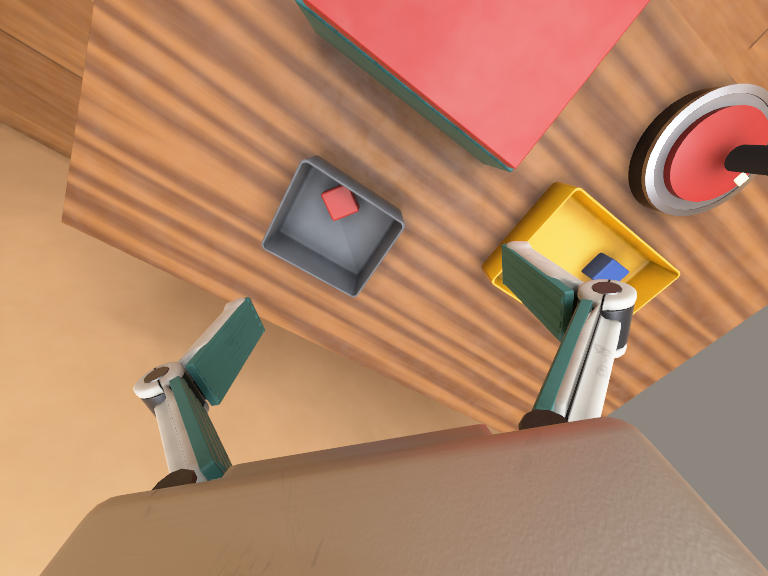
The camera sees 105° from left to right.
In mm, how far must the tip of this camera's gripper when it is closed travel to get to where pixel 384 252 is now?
323

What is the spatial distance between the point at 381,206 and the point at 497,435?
0.438 m

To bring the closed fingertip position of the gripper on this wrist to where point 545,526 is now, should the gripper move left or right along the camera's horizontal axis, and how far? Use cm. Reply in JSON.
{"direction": "right", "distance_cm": 2.5}

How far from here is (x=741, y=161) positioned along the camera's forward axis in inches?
16.26

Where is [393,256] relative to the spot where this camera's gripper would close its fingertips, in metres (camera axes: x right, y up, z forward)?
(0.023, 0.063, 0.412)

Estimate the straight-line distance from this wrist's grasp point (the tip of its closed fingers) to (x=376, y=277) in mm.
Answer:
433

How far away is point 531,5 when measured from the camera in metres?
0.302

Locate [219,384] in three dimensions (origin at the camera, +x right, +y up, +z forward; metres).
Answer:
(-0.074, -0.043, 0.133)

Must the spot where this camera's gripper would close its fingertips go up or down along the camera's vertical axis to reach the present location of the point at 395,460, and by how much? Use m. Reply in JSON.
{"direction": "down", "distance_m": 0.028}

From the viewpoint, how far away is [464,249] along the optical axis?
578 mm

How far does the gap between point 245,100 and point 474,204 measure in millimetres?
412

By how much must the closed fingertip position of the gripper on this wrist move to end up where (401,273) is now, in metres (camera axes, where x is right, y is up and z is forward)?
(0.040, 0.030, 0.429)

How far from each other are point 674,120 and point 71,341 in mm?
1292

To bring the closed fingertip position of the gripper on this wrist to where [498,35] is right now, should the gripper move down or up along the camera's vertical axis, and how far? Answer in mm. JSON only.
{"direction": "up", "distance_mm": 267}

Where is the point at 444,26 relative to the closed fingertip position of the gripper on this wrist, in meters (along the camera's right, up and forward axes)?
(0.068, 0.274, 0.137)

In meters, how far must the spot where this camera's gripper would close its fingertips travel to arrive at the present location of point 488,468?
0.132

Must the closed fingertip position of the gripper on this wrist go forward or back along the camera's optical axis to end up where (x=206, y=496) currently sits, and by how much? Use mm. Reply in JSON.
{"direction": "back", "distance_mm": 122}

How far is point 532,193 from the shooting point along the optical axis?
53.0cm

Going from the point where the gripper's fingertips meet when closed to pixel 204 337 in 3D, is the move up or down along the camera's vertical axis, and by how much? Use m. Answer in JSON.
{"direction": "down", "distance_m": 0.022}

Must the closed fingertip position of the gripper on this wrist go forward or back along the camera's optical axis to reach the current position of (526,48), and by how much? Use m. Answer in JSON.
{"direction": "forward", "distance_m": 0.146}
